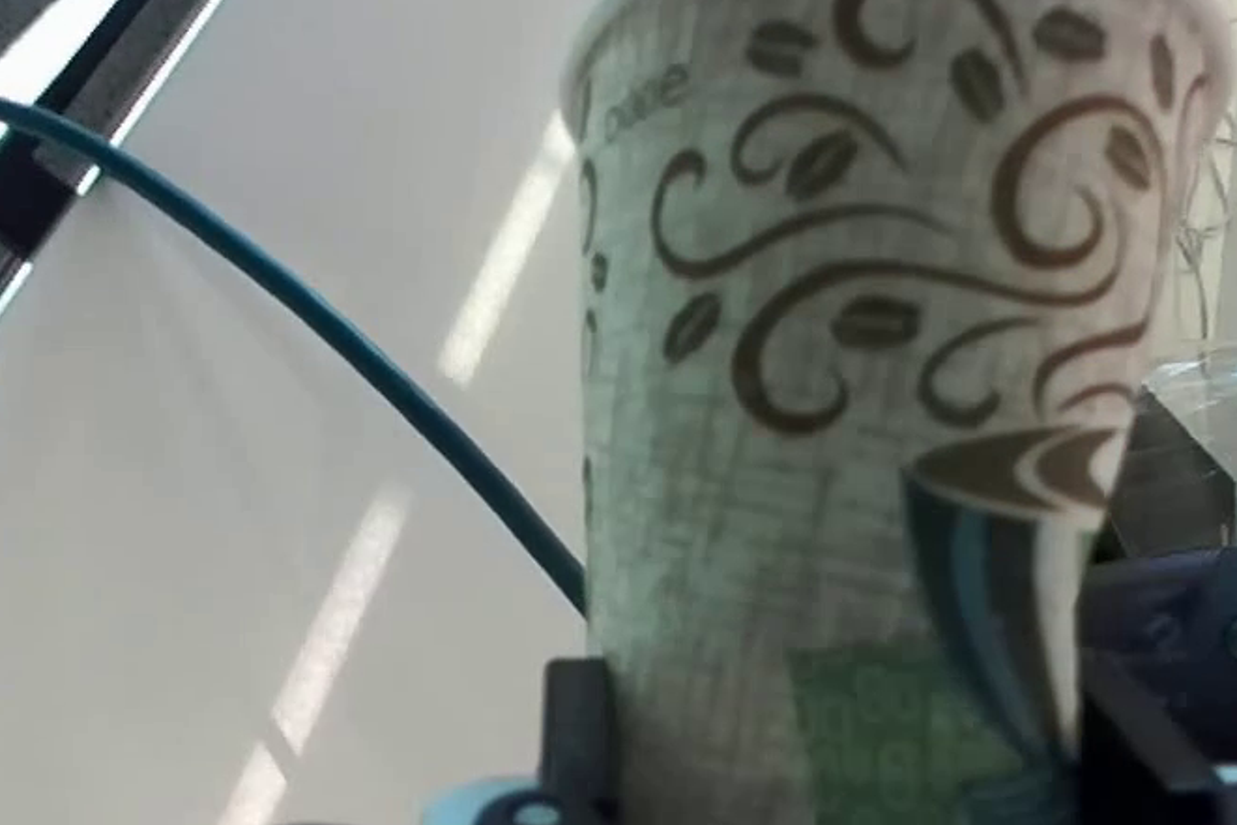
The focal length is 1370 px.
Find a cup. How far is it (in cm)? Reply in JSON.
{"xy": [901, 83], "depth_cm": 13.0}
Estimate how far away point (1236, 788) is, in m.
0.13
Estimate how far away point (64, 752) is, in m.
0.36
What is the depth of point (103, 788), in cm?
36.7
